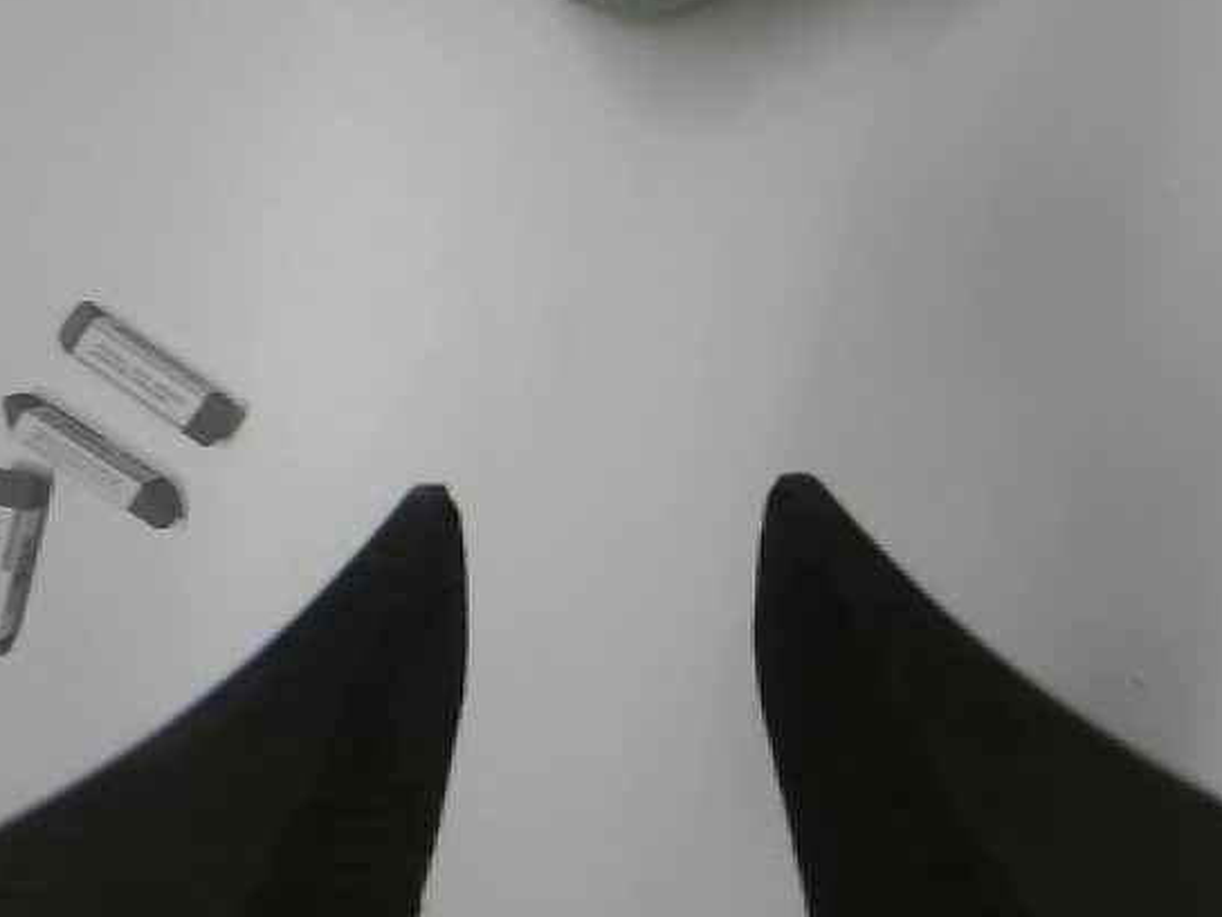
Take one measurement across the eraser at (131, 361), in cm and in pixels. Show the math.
Real size ≈ 6.4 cm
Edge pixels: (67, 317), (233, 432)
Size in the image = √((233 − 67)² + (432 − 317)²) = 202 px
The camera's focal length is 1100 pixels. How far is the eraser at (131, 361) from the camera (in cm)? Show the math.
Depth = focal length × real size ÷ size in the image = 1100 × 6.4 ÷ 202 = 34.9 cm
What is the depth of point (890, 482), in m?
0.371
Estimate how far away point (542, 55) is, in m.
0.359
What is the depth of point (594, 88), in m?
0.360
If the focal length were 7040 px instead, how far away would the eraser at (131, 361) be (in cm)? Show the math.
Depth = focal length × real size ÷ size in the image = 7040 × 6.4 ÷ 202 = 223.0 cm
